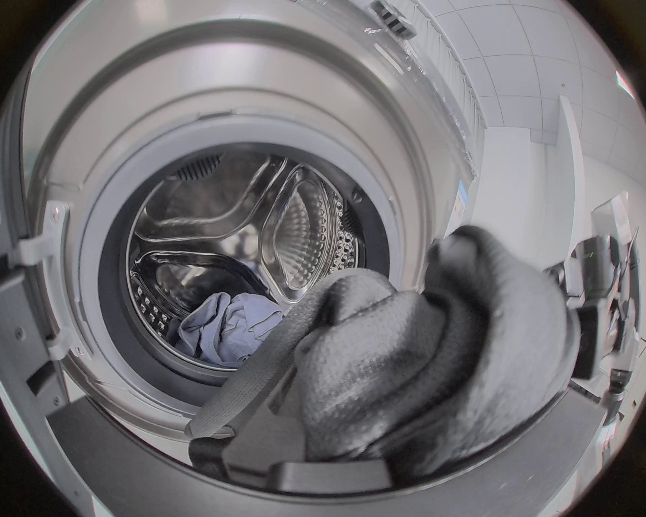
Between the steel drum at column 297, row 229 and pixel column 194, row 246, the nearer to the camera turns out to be pixel column 194, row 246.
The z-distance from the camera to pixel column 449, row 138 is 17.7cm.
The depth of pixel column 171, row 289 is 33.8cm.
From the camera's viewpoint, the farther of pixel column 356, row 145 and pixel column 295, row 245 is pixel column 295, row 245.
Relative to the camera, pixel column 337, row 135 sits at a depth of 12.0cm.
